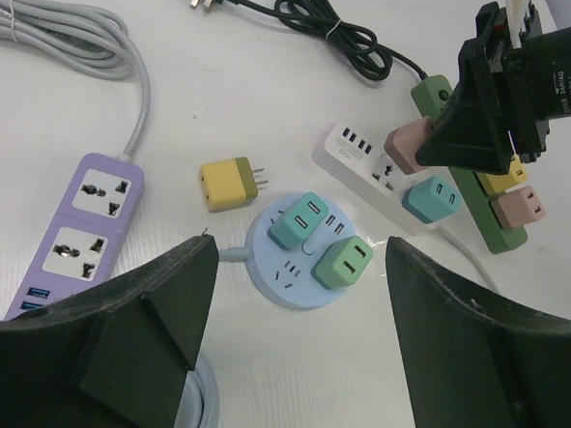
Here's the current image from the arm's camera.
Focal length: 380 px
[request] If a tool sits on the left side of the yellow plug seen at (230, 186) in the camera's view and pushes it sideways, will the yellow plug move away from the gripper?
[reply] no
[request] If the gripper were directly over the purple power strip but should be over the yellow plug, which way should it shift to correct the error, right or left?
[reply] right
[request] Facing the lens head-on, would the purple power strip be off to your right or left?
[reply] right
